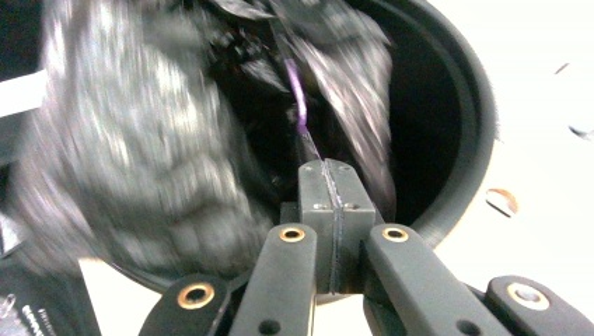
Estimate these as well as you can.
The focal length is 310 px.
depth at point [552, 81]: 1456 millimeters.
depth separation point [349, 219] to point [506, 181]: 366 millimeters.
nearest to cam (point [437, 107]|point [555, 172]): Point [437, 107].
